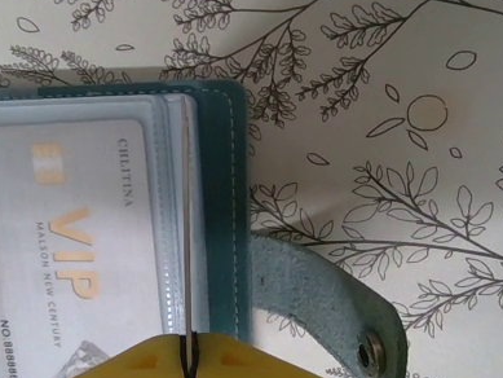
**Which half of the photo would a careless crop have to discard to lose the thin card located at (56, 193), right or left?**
left

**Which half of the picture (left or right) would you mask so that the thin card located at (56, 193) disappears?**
left

